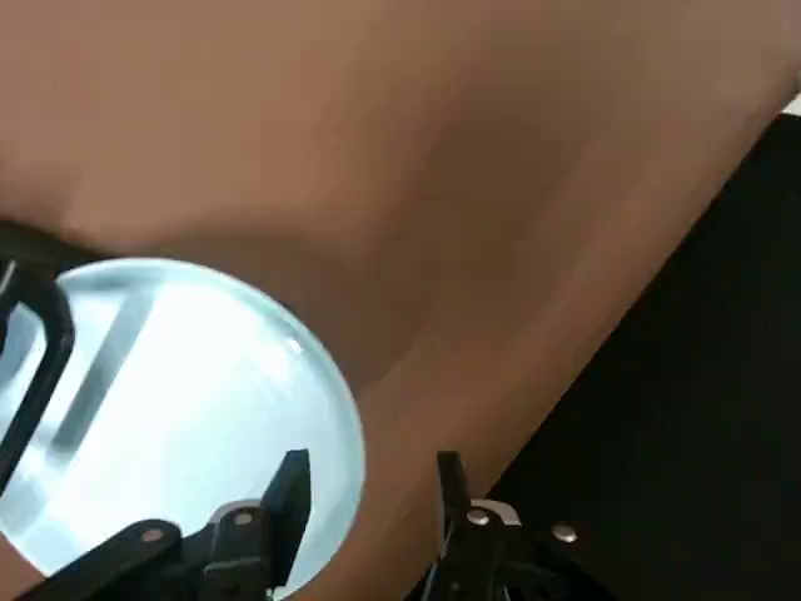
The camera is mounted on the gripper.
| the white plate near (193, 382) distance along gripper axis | 2.4in |
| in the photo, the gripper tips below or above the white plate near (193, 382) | below |
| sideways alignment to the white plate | 3.3in to the left |
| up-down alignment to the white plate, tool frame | 0.5in up |
